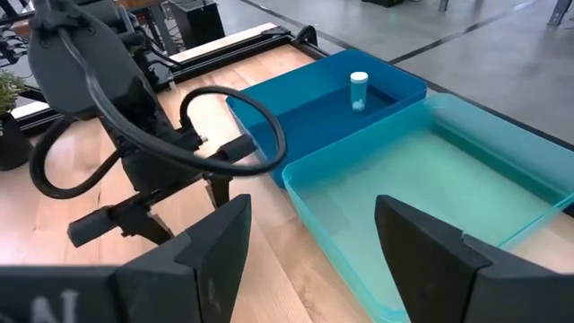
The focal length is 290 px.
Q: what in-plane offset gets the end effector aligned with the white cap at pixel [360, 76] in the wrist cam view
Answer in centimeters. Round it. Answer in a sentence.
A: Jog 11 cm right and 2 cm up.
Q: Is it a move to the right to line the TCP up with the teal bin at pixel [443, 157]?
A: yes
Q: what is distance of the teal bin at pixel [443, 157] to the camera
Answer in centimeters. Round it. Tell me briefly.
A: Around 39 cm.
Q: Compute the distance along the gripper's forward axis from the finger tips to the white cap at pixel [360, 76]. Answer in centimeters. Round it. Tell me briefly.
A: Around 38 cm to go.
